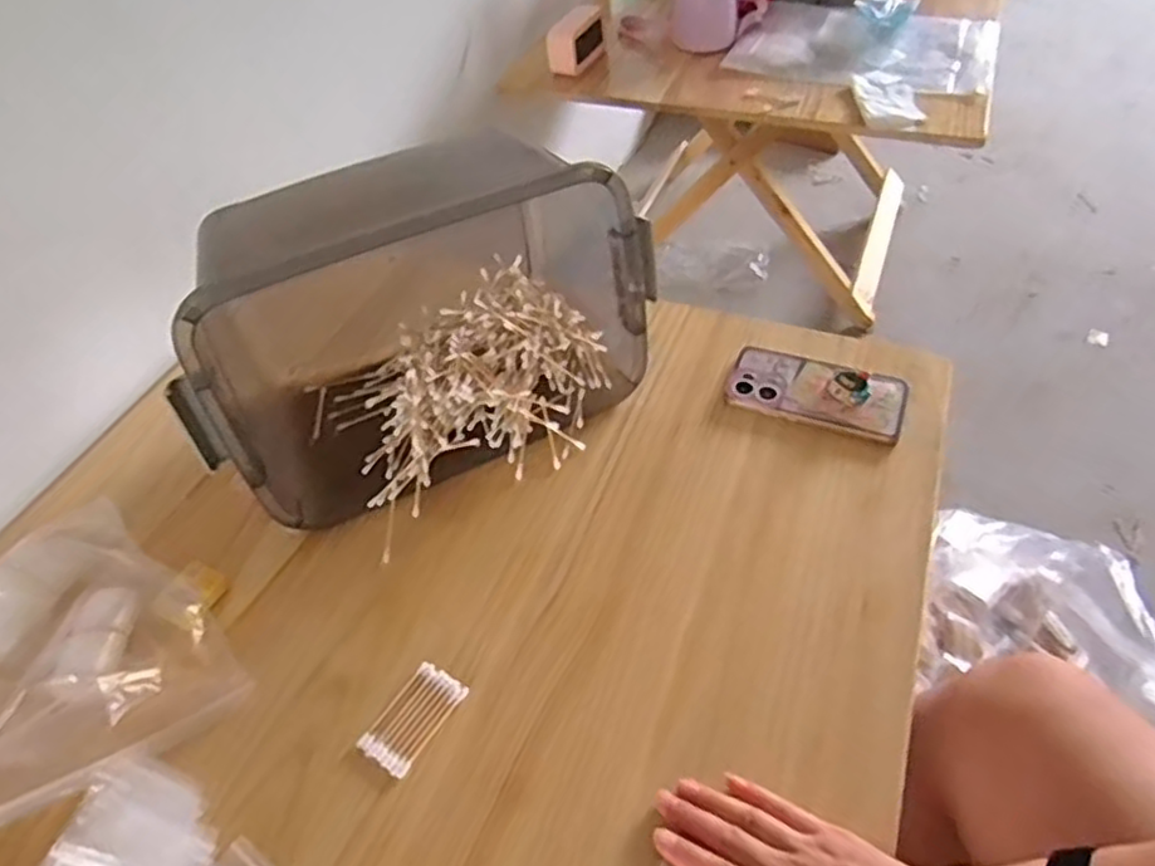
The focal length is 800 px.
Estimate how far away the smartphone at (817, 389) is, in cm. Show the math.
Edges: (729, 373), (904, 413)
Real size across the view ≈ 17.0 cm
Size in pixels = √((904 - 729)² + (413 - 373)²) = 180 px
Depth = focal length · real size / size in pixels = 800 · 17.0 / 180 = 75.6 cm
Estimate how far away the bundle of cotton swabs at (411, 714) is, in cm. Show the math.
Edges: (447, 672), (375, 765)
Real size across the view ≈ 8.5 cm
Size in pixels = √((447 - 375)² + (765 - 672)²) = 118 px
Depth = focal length · real size / size in pixels = 800 · 8.5 / 118 = 57.6 cm
